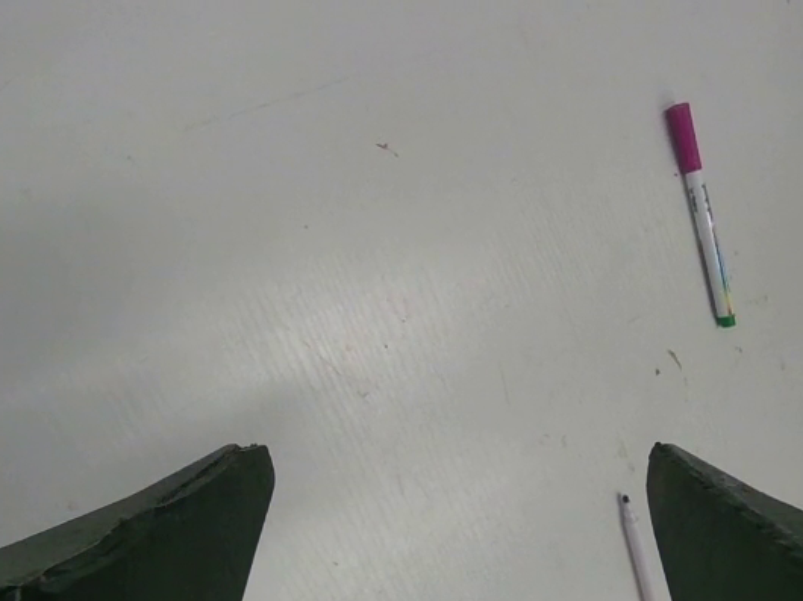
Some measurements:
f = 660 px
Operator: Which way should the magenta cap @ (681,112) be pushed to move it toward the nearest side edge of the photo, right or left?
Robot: Right.
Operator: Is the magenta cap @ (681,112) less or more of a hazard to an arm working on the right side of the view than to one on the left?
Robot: More.
